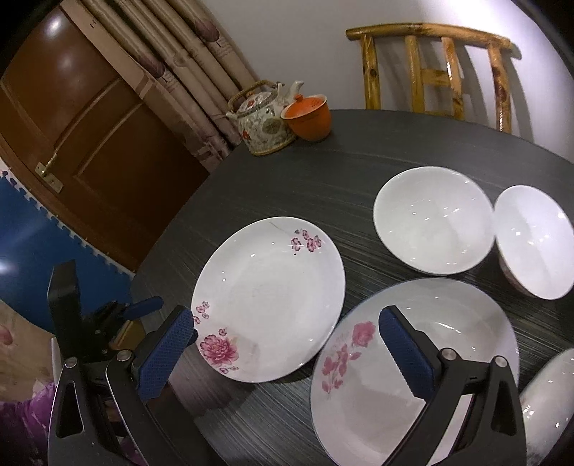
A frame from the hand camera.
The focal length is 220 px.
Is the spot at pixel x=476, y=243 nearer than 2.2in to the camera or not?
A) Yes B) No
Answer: B
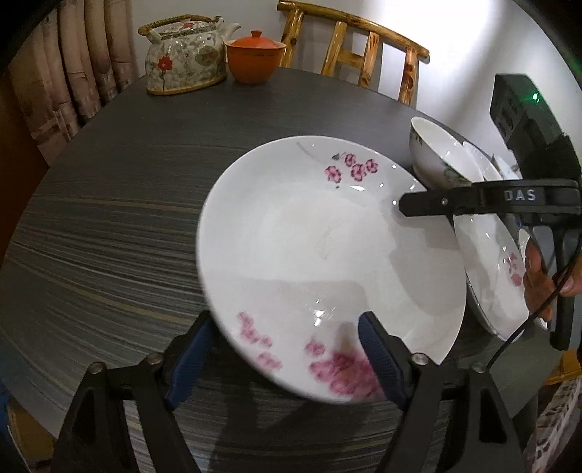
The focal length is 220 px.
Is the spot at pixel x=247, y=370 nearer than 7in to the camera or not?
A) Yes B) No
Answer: A
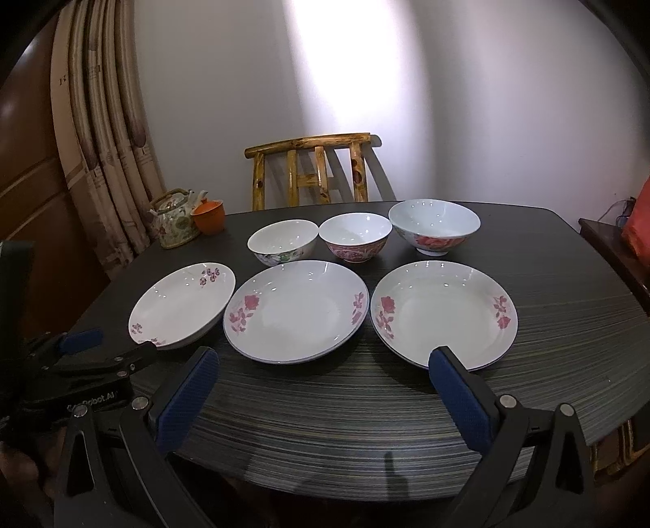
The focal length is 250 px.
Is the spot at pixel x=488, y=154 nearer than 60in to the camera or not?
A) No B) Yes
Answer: B
